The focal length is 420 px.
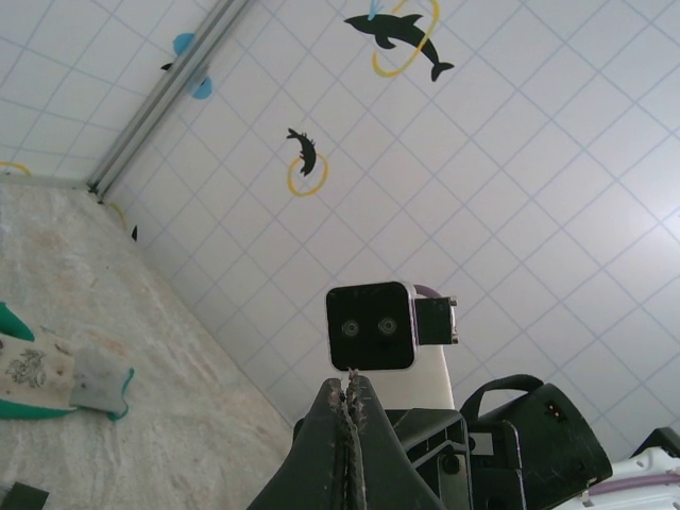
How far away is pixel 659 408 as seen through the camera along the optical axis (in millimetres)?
619

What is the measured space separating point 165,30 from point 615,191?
74.3 cm

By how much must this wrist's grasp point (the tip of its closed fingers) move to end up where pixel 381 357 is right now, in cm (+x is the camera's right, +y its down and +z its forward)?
(1.9, 1.4, 10.0)

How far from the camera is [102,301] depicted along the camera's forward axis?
0.571 meters

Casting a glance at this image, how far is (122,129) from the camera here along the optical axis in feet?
2.499

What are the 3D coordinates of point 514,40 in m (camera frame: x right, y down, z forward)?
(0.266, -0.327, 0.624)

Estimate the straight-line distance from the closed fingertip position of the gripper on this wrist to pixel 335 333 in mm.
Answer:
107

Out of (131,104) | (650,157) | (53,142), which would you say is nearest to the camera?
(650,157)

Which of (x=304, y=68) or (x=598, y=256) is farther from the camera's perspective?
(x=304, y=68)

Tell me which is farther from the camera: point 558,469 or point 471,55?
point 471,55

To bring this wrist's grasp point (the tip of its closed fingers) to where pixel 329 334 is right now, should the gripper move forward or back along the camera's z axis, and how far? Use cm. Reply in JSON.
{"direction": "forward", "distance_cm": 10.7}

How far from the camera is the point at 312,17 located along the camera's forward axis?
69.3cm

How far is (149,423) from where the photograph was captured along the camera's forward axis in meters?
0.484

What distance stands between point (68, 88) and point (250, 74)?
0.281 meters

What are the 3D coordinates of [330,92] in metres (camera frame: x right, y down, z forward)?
(-0.013, -0.275, 0.697)

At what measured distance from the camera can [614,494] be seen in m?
0.317

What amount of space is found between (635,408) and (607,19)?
577 mm

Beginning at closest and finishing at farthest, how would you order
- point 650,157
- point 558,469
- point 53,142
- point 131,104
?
point 558,469
point 650,157
point 53,142
point 131,104

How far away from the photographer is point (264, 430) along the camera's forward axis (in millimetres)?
618

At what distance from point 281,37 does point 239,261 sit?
397mm

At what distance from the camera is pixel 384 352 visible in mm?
196

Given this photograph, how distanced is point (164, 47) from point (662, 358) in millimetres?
925

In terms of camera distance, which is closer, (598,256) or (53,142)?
(598,256)

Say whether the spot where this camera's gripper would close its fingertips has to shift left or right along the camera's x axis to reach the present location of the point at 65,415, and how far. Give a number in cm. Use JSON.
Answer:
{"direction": "left", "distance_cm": 28.0}

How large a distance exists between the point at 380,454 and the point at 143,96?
0.828 metres

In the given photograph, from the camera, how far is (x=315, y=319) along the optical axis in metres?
0.737

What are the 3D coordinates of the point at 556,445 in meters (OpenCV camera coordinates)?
(0.118, 0.102, 0.223)
